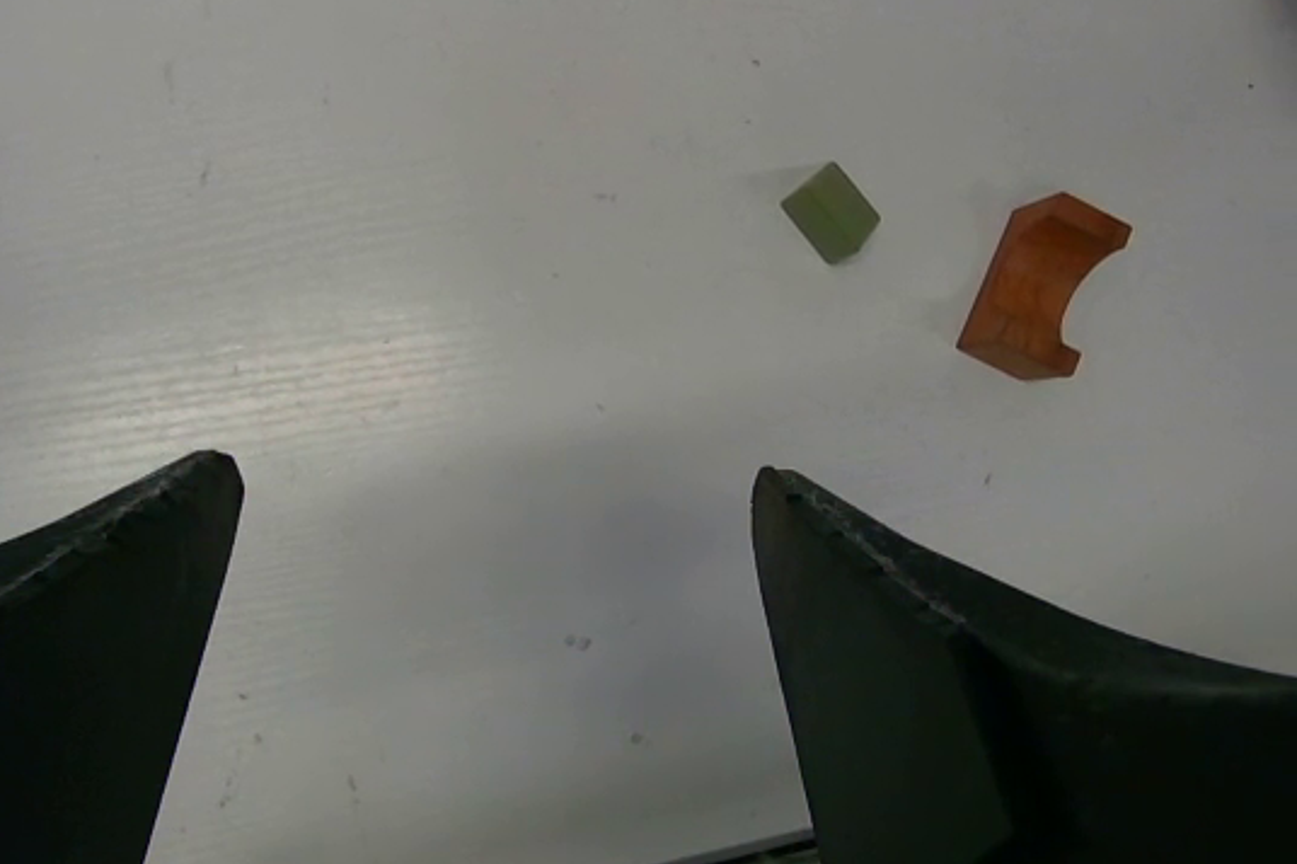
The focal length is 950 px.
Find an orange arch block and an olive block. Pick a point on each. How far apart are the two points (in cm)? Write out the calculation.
Orange arch block: pixel (1041, 289), depth ≈ 34.9 cm
Olive block: pixel (831, 211), depth ≈ 34.8 cm
Offset across the image ≈ 8.3 cm
Depth offset = 34.9 - 34.8 = 0.1 cm
Total distance = √(offset across the image² + depth offset²) = √(8.3² + 0.1²) = 8.3 cm
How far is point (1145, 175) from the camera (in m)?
0.366
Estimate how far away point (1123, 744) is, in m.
0.057
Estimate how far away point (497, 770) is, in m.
0.330
